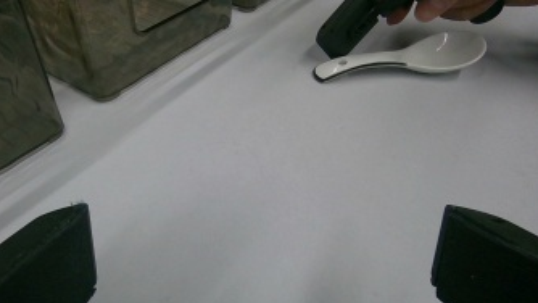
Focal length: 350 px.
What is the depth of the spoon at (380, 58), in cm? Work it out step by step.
Actual size ≈ 12.6 cm
Edge pixels: (318, 66), (485, 47)
Apparent size = sqrt((485 - 318)^2 + (66 - 47)^2) = 168 px
Distance = focal length * actual size / apparent size = 350 * 12.6 / 168 = 26.2 cm
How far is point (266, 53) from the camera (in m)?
0.277
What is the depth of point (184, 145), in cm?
20.5
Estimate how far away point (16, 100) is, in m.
0.170
